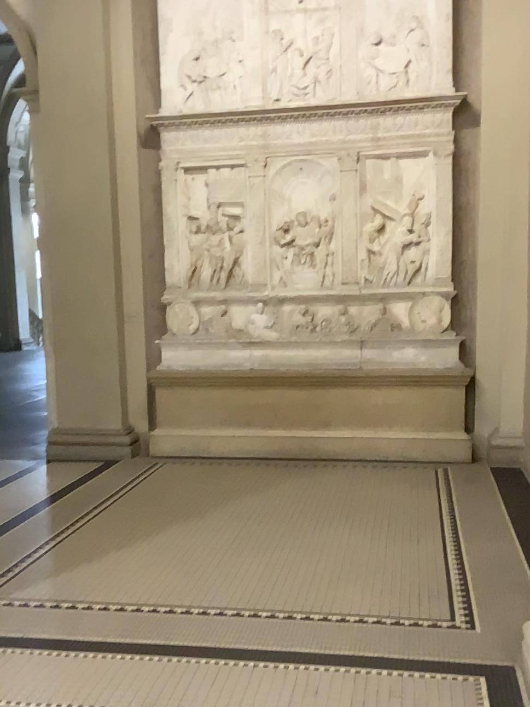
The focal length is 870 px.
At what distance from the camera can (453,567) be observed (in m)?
4.47

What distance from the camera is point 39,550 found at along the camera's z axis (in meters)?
4.76

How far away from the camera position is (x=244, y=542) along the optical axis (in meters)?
4.87

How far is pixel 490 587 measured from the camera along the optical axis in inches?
165

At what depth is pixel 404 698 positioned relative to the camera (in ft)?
10.2

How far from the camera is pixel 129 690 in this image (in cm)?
319

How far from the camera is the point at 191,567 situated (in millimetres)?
4501

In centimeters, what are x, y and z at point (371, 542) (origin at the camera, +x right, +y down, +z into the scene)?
(60, 106, 484)

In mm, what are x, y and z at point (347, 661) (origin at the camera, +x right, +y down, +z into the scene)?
(329, 1230, 3419)

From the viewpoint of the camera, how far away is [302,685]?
10.5 ft

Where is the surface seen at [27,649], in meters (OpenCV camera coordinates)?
(-1.00, 1.24, 3.57)

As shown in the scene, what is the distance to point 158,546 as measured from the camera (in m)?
4.82
